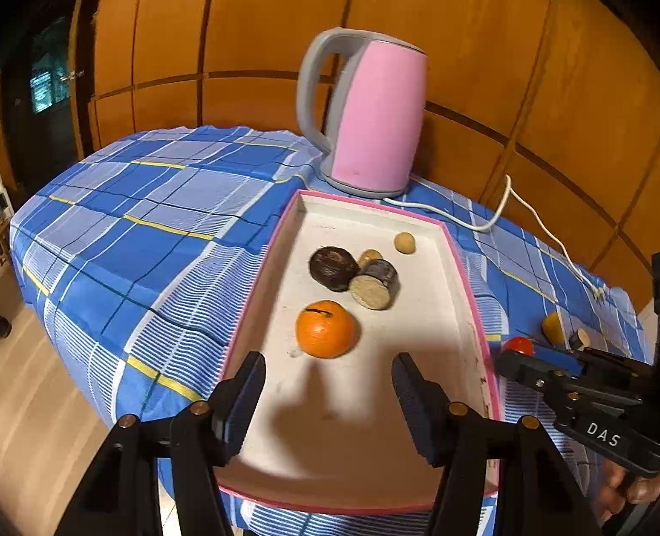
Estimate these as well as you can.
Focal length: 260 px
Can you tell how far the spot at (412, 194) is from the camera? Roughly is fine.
408 mm
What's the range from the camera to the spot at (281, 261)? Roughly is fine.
241 mm
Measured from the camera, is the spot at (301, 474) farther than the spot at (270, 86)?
no
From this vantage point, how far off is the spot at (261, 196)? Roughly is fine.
335 mm
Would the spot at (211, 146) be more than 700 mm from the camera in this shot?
no
